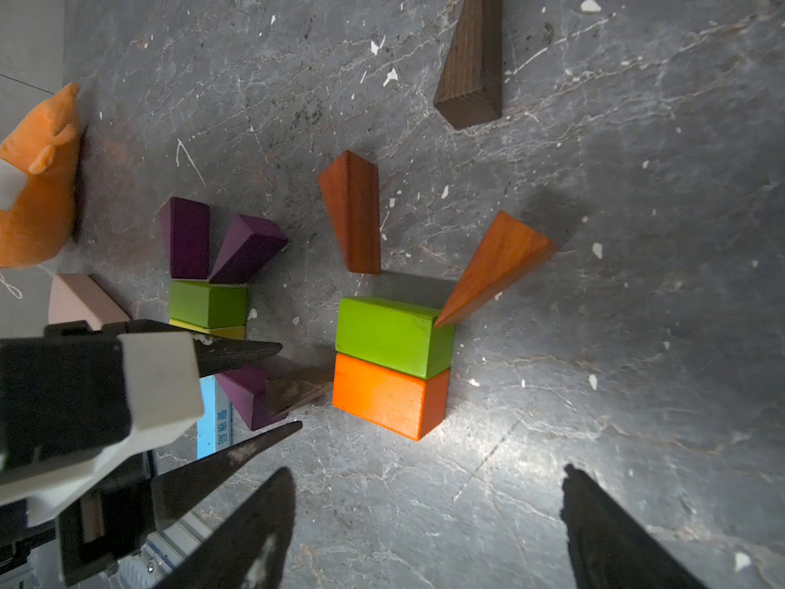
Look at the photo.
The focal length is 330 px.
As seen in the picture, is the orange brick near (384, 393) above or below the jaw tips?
above
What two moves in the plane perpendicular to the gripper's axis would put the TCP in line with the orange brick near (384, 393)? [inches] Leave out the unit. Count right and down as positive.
(-1.1, 1.3)
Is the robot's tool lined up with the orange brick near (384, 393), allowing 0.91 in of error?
no
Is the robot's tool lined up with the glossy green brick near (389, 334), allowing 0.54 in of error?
no
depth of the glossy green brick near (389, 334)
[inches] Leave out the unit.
6.8
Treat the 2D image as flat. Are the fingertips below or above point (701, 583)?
above
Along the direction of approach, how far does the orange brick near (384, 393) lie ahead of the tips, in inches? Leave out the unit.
2.8
